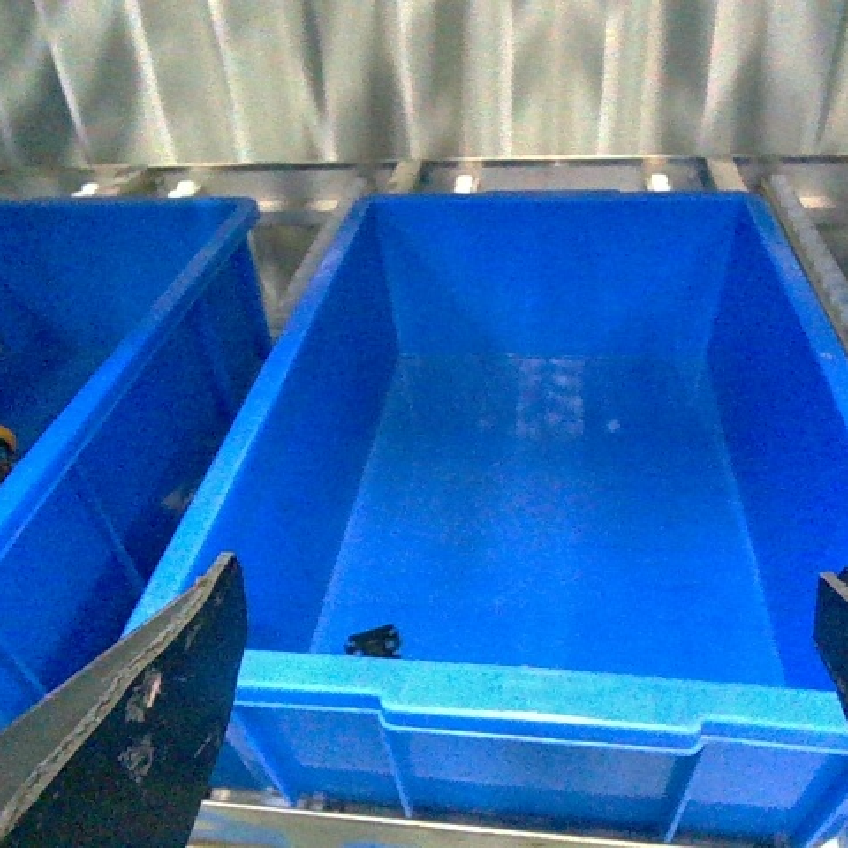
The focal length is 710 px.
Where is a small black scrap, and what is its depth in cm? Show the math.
Pixel: (375, 642)
Edges: (347, 641), (400, 641)
Span in the image = 400 - 347 = 53 px
Physical span ≈ 3.6 cm
Distance from the camera = focal length · physical span / span in the image = 710 · 3.6 / 53 = 48.2 cm
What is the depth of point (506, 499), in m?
0.592
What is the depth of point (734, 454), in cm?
60.8
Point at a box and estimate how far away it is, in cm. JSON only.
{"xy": [523, 691], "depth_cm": 26.7}
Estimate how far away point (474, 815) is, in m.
0.373
